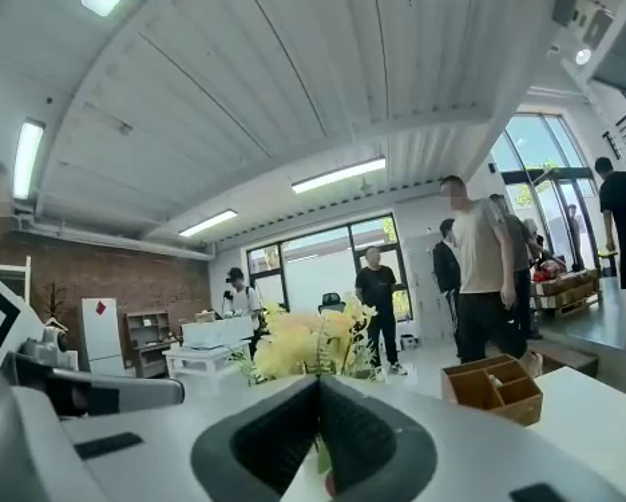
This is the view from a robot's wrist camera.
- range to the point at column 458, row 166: 2.82 m
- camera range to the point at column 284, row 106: 1.75 m
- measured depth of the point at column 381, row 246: 3.81 m
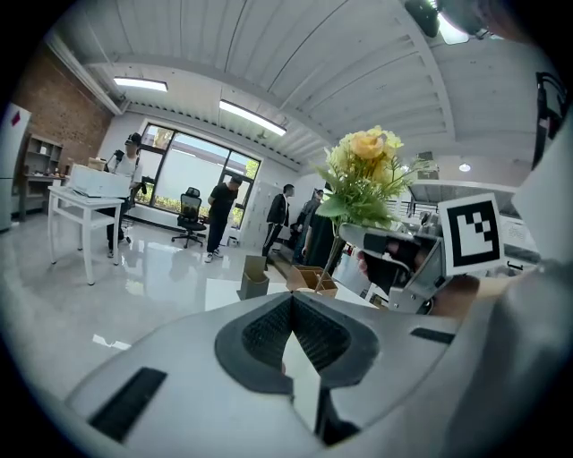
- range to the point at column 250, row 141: 3.18 m
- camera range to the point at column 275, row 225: 2.60 m
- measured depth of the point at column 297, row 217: 4.35 m
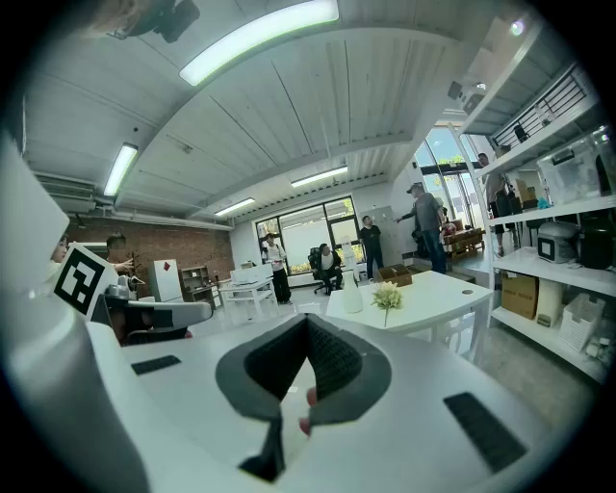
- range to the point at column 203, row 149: 1.65 m
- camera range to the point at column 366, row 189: 4.03 m
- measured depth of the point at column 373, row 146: 2.18 m
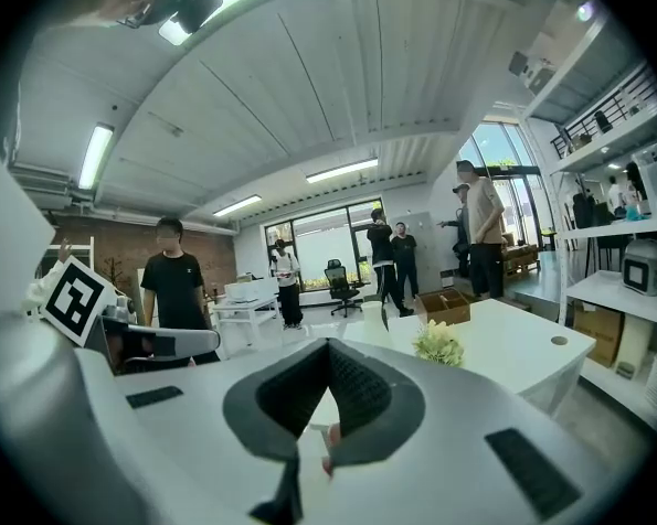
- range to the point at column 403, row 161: 2.91 m
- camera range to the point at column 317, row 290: 4.44 m
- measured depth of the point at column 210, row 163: 1.98 m
